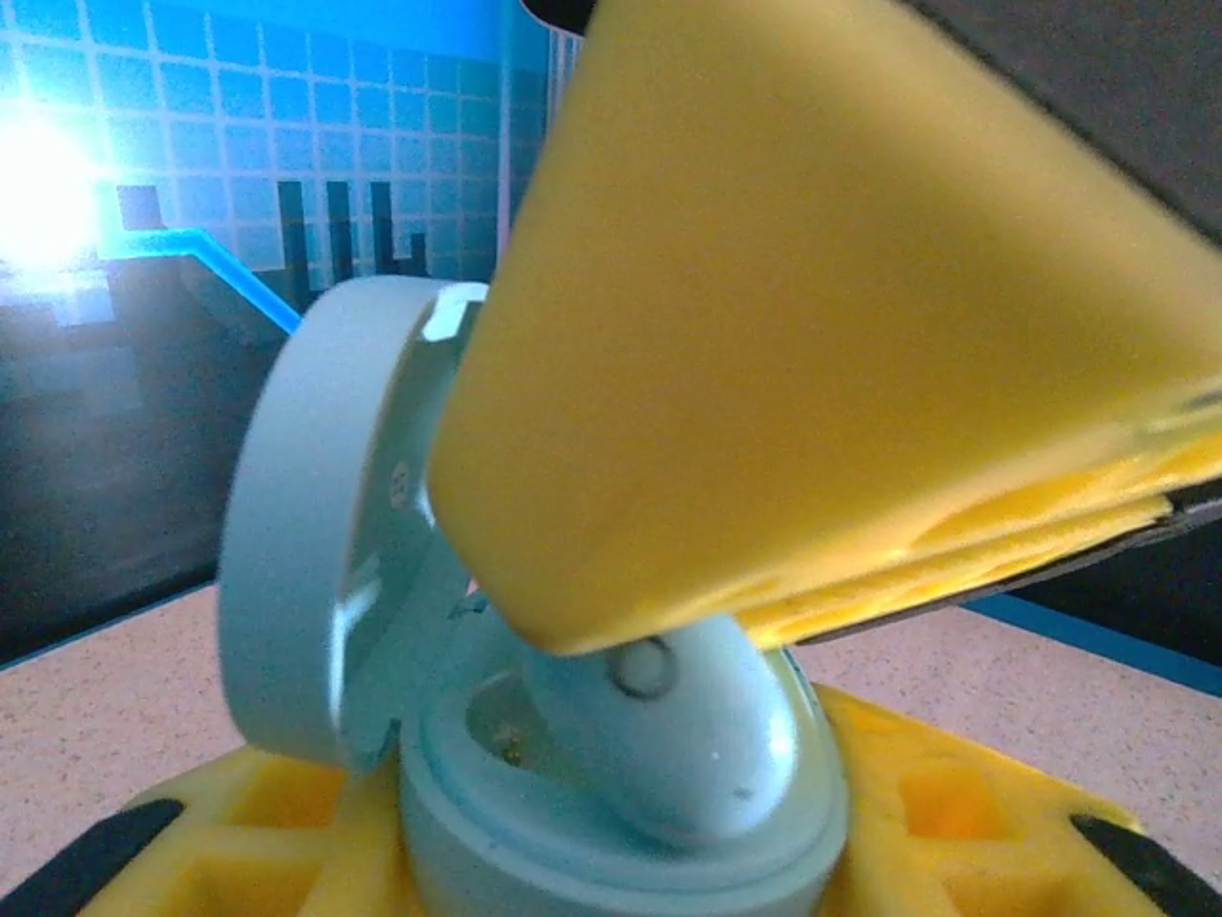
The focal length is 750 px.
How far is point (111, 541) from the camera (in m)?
0.536
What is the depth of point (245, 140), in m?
0.535
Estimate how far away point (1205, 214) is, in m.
0.026
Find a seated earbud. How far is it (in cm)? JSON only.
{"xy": [676, 721], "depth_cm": 4.7}
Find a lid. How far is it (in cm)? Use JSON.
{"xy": [340, 574], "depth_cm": 4.5}
